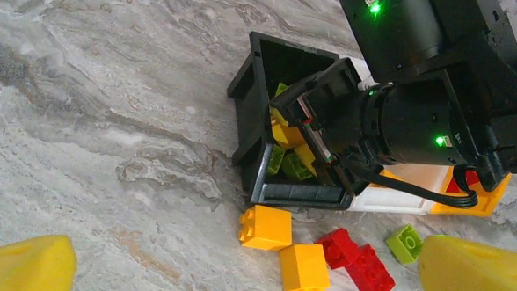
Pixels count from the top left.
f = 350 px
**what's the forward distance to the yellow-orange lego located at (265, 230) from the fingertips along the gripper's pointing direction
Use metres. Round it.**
I'd say 0.17 m.

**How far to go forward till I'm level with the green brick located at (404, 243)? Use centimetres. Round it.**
23 cm in the pointing direction.

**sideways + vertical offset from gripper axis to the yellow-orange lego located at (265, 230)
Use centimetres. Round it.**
The gripper should go 2 cm right and 15 cm down.

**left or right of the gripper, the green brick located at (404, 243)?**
Right, judging by the image.

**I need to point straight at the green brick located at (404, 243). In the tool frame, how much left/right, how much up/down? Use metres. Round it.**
The sideways and vertical offset from the gripper's axis to the green brick located at (404, 243) is 0.18 m right and 0.22 m down.

